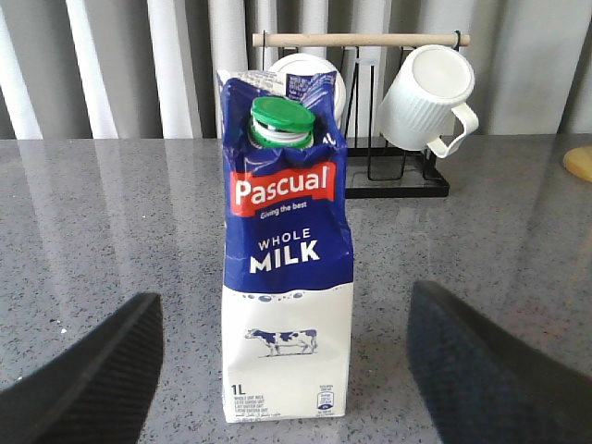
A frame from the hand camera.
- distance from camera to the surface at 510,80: 70.7 centimetres
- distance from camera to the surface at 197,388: 30.6 centimetres
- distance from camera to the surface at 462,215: 51.4 centimetres
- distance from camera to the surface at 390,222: 49.8 centimetres
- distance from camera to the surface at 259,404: 27.4 centimetres
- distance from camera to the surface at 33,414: 6.3 centimetres
